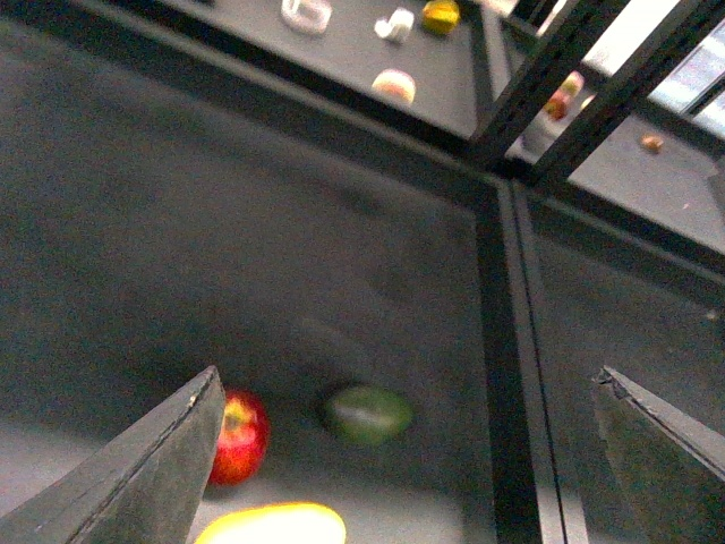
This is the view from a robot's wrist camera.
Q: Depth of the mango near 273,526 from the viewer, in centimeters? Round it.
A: about 32 cm
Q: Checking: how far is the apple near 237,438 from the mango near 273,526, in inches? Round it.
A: about 3 in
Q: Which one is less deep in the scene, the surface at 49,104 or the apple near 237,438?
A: the apple near 237,438
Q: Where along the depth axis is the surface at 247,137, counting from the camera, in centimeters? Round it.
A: about 65 cm
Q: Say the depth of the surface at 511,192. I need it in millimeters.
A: about 736 mm
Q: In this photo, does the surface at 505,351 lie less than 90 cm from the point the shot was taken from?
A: yes
